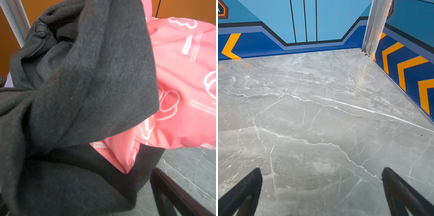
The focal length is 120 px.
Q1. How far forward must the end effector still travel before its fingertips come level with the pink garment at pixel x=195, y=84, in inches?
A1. 1.6 inches.

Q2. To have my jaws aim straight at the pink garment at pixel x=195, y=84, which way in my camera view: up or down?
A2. Up.

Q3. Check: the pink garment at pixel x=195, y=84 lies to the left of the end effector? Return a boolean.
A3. False

